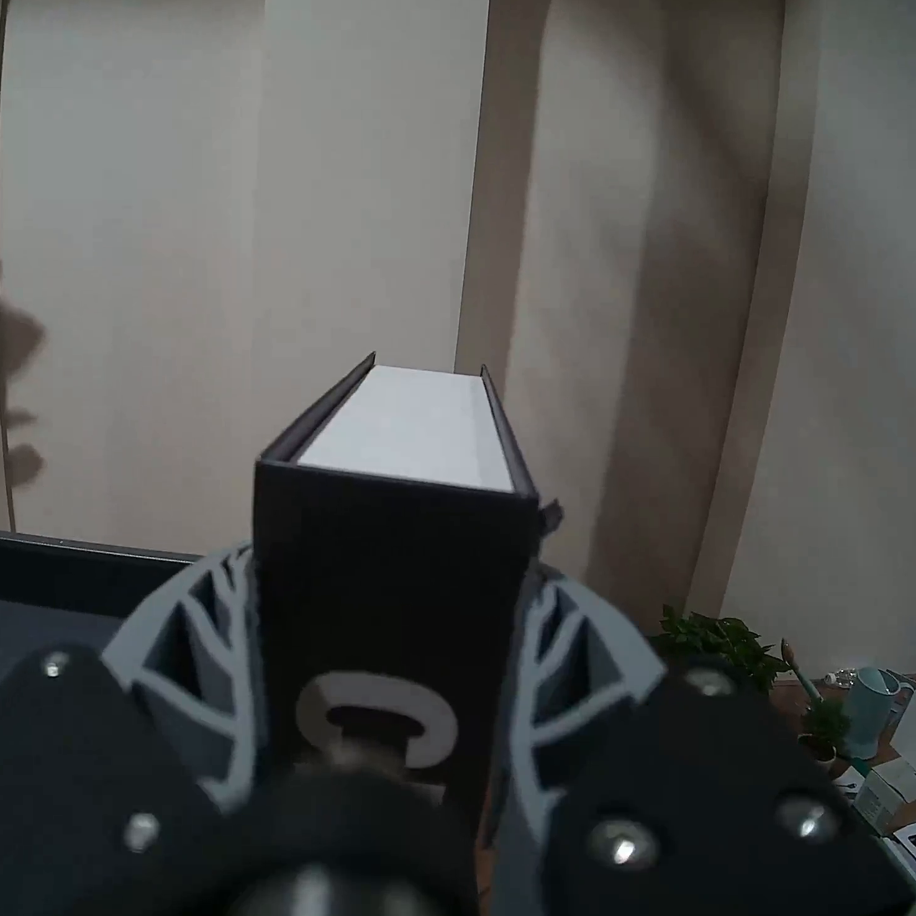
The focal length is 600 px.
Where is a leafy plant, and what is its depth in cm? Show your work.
Position in the image: (685, 633)
Edges: (661, 623), (787, 669)
Apparent size = √((787 − 661)² + (669 − 623)²) = 134 px
True size ≈ 31.9 cm
Distance from the camera = focal length × true size / apparent size = 600 × 31.9 / 134 = 142.8 cm
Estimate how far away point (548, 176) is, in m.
1.502
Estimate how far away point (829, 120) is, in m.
1.247
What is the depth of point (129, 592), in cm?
40.2
